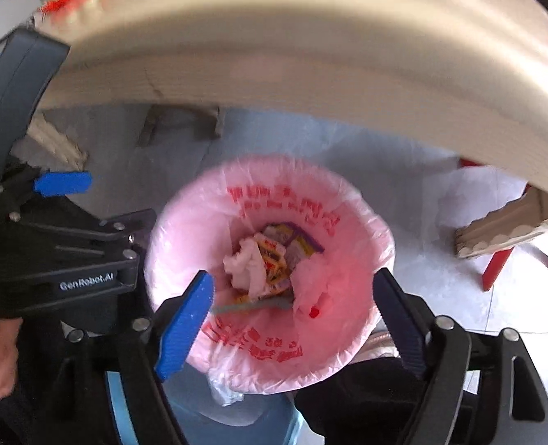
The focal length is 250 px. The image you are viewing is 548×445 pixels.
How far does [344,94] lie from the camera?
5.77 inches

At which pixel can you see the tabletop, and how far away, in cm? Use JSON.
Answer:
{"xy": [316, 47], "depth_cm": 11.2}

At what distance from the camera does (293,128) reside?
59.1 centimetres

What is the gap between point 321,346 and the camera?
0.256 m

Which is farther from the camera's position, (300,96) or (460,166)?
(460,166)

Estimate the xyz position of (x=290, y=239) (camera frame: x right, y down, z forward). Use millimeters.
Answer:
(28, 28, 427)

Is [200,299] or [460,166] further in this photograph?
[460,166]

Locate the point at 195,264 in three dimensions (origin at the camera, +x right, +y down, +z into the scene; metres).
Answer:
(-0.108, 0.059, 0.333)

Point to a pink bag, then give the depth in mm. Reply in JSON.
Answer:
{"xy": [278, 199], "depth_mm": 343}

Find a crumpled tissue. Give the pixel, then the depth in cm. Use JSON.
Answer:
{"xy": [246, 264], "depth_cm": 39.3}

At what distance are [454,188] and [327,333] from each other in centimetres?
49.4

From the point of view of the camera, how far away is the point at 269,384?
211 millimetres

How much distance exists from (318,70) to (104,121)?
89.3cm

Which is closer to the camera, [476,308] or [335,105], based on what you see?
[335,105]

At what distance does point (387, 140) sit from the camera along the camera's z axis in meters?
0.556

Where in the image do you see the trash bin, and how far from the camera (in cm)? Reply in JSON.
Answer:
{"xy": [270, 272], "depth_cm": 41.4}

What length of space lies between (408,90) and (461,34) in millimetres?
51

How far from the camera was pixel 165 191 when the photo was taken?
0.589 metres

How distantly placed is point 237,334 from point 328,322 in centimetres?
11.9

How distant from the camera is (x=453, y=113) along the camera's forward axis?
12.0 cm

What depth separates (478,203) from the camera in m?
0.485
